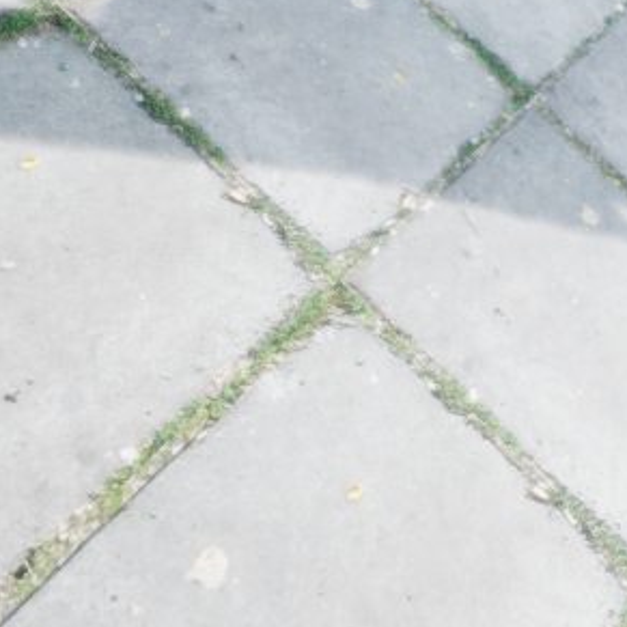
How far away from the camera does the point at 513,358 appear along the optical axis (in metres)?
1.76

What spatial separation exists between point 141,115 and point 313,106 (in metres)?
0.45

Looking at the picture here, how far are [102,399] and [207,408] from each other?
20cm

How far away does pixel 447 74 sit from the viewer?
2068 millimetres

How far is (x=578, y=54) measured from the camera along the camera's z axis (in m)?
2.30

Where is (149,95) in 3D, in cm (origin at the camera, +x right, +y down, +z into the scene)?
(-40, -55, 175)

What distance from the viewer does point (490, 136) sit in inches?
79.5

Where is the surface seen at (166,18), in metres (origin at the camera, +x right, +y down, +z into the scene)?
(-0.40, -0.81, 1.85)

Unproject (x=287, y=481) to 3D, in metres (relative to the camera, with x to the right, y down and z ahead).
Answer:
(-0.04, 0.32, 1.51)

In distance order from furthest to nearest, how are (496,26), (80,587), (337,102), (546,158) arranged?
(496,26)
(546,158)
(337,102)
(80,587)

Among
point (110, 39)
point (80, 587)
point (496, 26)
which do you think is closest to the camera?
point (80, 587)

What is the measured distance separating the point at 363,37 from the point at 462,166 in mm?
518

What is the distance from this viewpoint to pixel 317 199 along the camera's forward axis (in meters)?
1.77

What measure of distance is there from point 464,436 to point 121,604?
0.75 m

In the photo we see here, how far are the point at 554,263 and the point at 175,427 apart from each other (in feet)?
3.59

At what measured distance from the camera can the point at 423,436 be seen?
162 cm

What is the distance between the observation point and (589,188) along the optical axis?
2057 millimetres

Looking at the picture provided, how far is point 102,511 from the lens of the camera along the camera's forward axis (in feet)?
4.64

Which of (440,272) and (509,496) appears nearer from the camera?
(509,496)

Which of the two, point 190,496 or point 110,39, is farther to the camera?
point 110,39

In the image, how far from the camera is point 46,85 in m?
1.68

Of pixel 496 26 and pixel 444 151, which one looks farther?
pixel 496 26

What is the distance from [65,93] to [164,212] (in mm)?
381
